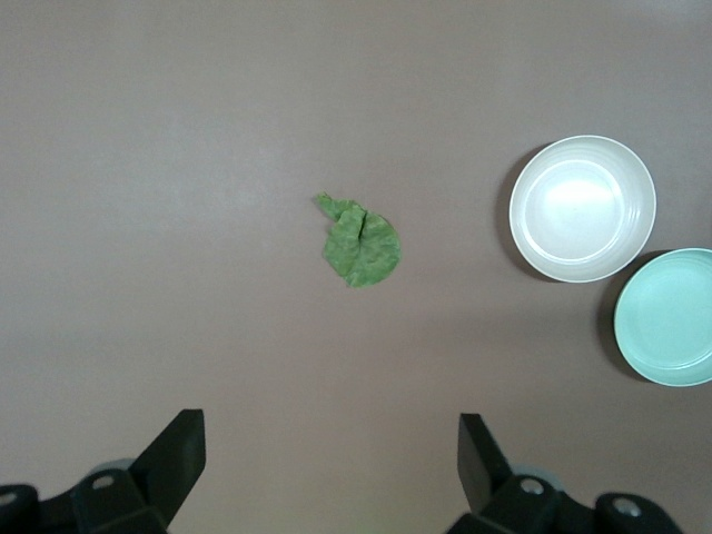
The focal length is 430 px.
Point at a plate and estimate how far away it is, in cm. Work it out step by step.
Pixel: (582, 205)
Opposite edges: (582, 136), (582, 282)
Apparent size = 282 - 136 = 146 px
Physical size ≈ 19.7 cm
Depth = focal length · physical size / apparent size = 430 · 19.7 / 146 = 58.0 cm
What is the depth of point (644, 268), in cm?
59.1
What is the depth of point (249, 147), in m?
0.598
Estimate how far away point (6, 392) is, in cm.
64.7
